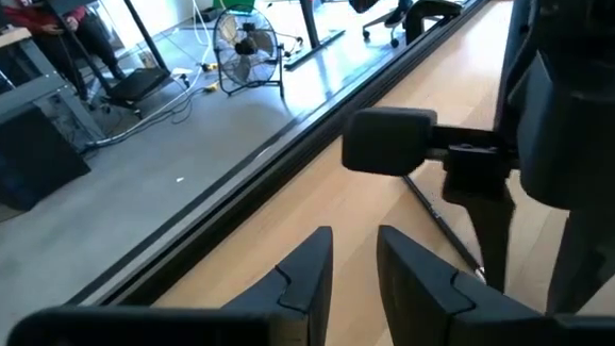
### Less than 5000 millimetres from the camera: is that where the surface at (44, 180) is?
Yes

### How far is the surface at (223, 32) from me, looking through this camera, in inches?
107.0 inches

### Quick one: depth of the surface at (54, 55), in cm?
302.7 centimetres

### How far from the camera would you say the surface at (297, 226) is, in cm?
27.5 centimetres

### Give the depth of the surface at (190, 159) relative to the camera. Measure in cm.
237.1 centimetres

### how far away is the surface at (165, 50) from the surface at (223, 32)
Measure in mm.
1980 millimetres

